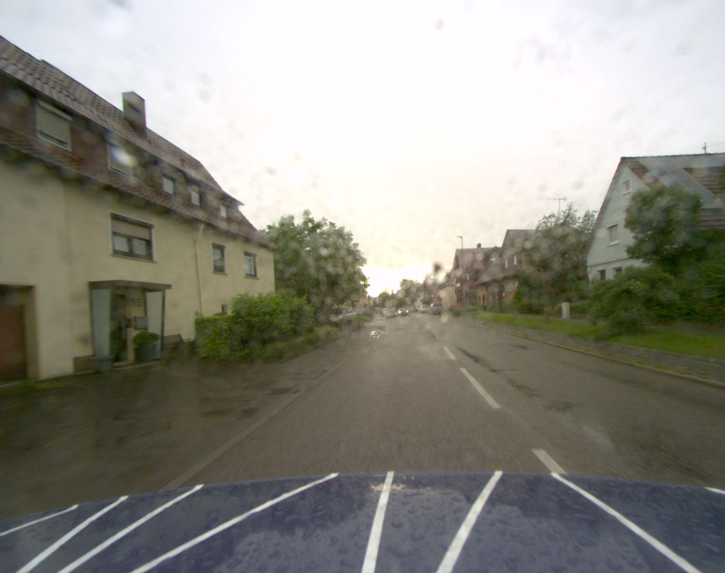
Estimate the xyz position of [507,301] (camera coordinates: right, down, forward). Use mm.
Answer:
(15144, 1622, 31719)

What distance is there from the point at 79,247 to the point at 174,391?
5.07 metres

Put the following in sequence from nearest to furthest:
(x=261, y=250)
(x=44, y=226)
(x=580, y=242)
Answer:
(x=44, y=226), (x=261, y=250), (x=580, y=242)

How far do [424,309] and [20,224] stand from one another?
60.8 metres

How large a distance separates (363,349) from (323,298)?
17.4 metres

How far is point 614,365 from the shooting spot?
711 centimetres

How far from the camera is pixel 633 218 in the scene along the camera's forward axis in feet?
40.3

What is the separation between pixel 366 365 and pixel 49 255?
8.25 meters

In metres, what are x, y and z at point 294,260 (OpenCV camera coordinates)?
(-4.67, -1.76, 23.55)

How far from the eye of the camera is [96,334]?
29.8 feet

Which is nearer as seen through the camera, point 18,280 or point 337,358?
point 18,280

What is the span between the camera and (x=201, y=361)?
9978mm

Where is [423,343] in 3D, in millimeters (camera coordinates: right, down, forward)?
(2844, 2595, 14114)

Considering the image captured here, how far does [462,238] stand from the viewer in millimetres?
33034

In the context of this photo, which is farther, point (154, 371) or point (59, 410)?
point (154, 371)

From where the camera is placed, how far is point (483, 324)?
20145mm

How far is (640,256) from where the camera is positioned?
1278 cm

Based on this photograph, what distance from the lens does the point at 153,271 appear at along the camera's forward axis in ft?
37.1

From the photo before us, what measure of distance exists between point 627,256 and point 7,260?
2393cm

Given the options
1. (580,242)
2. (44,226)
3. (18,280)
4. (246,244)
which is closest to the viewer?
(18,280)

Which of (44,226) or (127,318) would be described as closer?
(44,226)

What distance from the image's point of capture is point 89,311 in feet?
29.9

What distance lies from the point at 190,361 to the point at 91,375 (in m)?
3.18
